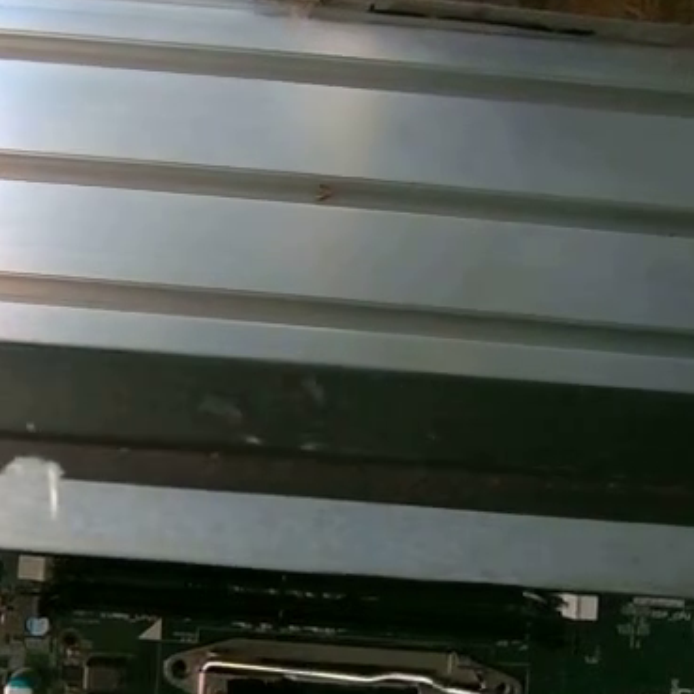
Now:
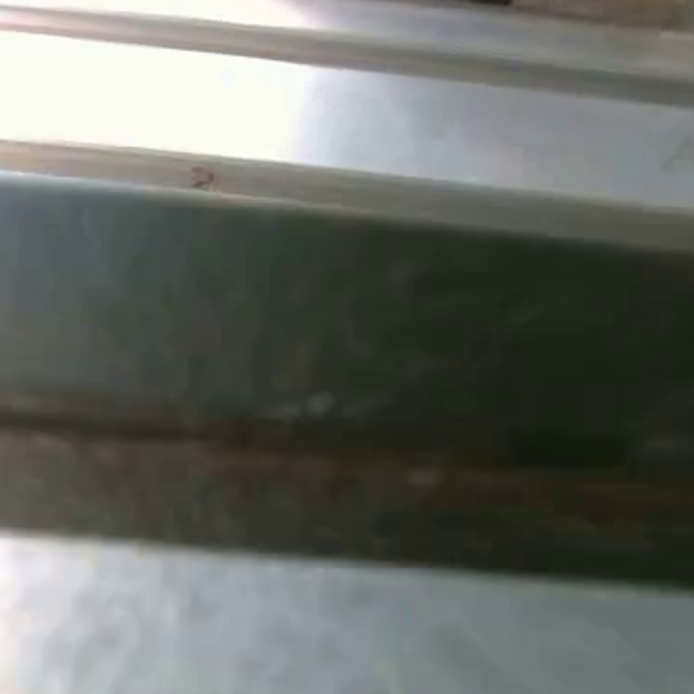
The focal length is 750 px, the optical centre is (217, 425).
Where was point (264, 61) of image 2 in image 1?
[382, 91]
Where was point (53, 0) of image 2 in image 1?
[199, 41]
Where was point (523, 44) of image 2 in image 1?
[605, 69]
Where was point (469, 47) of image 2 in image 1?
[558, 74]
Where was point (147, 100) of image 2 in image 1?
[283, 128]
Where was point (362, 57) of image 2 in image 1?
[466, 85]
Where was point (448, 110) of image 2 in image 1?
[540, 130]
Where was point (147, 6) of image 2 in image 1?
[280, 44]
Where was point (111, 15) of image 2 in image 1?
[250, 53]
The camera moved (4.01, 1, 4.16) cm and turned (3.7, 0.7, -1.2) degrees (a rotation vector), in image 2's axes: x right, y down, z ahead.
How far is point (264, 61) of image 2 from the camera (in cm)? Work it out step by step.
In image 1: (382, 91)
Lens distortion: small
With the camera's turn undone = (382, 91) rotated by (-3.7, -0.7, 1.2) degrees = (375, 152)
Shift in x = 375 - 264 = 111 px
Pixels from centre = 375 - 217 = 158 px
Depth = (focal length * move right - pixels from centre * move ahead) / shift = (750 * 4.01 - 158 * 4.16) / 111 = (3007.5 - 657.28) / 111 = 2350.22 / 111 = 21.2 cm
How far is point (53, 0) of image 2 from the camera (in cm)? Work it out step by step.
In image 1: (199, 41)
Lens distortion: small
With the camera's turn undone = (199, 41) rotated by (-3.7, -0.7, 1.2) degrees = (198, 100)
Shift in x = 198 - 53 = 145 px
Pixels from centre = 198 - 217 = -19 px
Depth = (focal length * move right - pixels from centre * move ahead) / shift = (750 * 4.01 - (-19) * 4.16) / 145 = (3007.5 - (-79.04)) / 145 = 3086.54 / 145 = 21.3 cm
